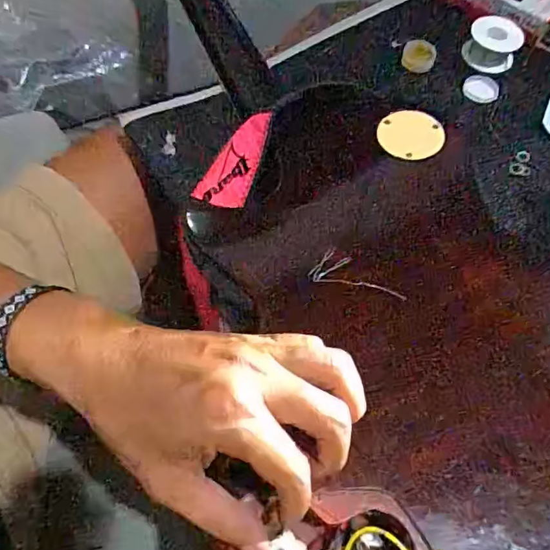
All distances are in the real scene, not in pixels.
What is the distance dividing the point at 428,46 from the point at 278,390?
0.431 m

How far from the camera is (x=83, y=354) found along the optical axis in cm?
25.2

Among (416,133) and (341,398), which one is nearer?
(341,398)

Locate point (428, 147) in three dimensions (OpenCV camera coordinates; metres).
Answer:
(0.119, -0.099, 0.390)

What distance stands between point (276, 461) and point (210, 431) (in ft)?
0.109

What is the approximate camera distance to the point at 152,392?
9.12 inches

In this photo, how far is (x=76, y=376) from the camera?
0.250 meters

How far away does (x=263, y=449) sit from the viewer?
0.724ft

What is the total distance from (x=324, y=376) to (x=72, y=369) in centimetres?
12.2

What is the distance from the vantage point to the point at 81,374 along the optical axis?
0.249 meters

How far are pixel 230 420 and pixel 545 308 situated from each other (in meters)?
0.392

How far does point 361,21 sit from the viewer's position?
546mm

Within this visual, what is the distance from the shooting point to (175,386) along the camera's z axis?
0.746 feet

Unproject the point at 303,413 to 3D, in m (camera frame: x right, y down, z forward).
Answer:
(0.013, 0.063, 0.231)

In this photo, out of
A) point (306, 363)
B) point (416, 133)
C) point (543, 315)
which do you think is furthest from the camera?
point (543, 315)

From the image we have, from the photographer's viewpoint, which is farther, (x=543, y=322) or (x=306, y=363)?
(x=543, y=322)

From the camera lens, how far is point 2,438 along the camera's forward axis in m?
0.438

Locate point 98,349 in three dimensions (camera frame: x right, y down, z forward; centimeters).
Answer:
(-8.7, 3.7, 25.3)

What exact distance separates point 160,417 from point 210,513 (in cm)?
5.9

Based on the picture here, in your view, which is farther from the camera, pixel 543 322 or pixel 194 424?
pixel 543 322

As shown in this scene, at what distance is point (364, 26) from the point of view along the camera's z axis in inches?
21.33

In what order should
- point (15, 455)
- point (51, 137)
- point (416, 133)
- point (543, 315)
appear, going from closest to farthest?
point (416, 133), point (15, 455), point (543, 315), point (51, 137)
